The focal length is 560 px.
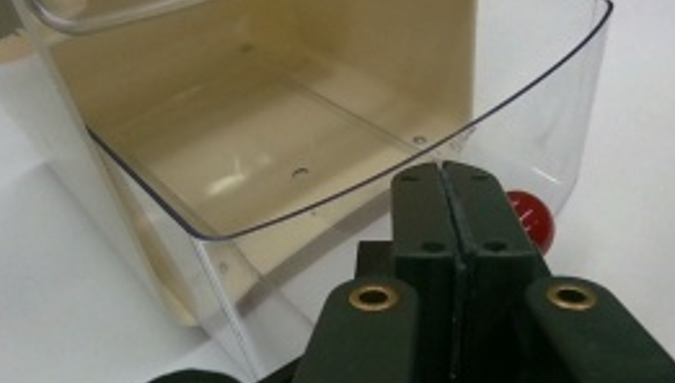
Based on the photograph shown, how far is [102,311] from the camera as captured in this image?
200mm

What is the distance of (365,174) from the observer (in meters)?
0.204

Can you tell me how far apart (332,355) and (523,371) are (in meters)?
0.031

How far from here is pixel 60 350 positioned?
0.621 ft

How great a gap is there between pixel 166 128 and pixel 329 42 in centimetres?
8.0

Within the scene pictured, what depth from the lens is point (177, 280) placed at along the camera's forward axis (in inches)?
6.41

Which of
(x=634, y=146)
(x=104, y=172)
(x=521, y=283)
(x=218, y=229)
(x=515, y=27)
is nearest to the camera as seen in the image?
(x=521, y=283)

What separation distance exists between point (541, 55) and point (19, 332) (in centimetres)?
19.4

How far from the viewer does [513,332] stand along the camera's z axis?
0.080 metres

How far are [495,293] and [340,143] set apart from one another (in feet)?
0.475

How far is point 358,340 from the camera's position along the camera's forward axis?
68mm

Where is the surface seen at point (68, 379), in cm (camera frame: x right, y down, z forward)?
(-8.3, 5.9, 18.0)

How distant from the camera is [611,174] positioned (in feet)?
0.705

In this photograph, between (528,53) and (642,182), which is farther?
(642,182)

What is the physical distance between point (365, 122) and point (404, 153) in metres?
0.027

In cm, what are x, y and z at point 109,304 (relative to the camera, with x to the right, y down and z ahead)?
(-7.8, 3.9, 20.2)

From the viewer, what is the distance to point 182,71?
0.281 metres

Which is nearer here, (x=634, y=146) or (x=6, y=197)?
(x=634, y=146)

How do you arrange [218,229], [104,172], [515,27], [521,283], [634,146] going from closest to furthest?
[521,283], [104,172], [515,27], [218,229], [634,146]

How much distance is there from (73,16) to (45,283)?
13.6cm

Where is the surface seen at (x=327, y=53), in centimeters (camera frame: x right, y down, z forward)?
(-0.4, -6.3, 26.4)

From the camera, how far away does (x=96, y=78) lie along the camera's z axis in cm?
26.4

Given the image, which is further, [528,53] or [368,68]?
[368,68]
